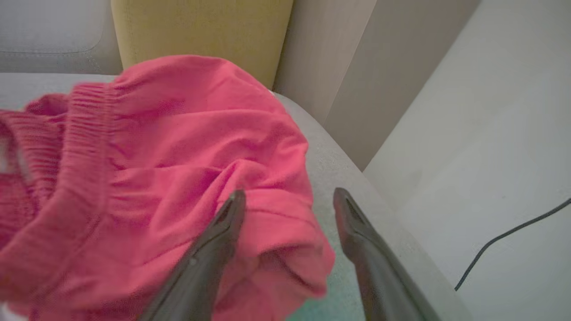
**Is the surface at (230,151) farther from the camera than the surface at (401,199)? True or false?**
False

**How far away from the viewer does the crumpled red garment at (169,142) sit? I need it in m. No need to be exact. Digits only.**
0.12

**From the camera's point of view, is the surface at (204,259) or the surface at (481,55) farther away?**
surface at (481,55)

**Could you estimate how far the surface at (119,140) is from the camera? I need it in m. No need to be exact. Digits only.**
0.12

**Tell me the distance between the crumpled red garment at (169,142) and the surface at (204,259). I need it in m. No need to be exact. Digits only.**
0.08

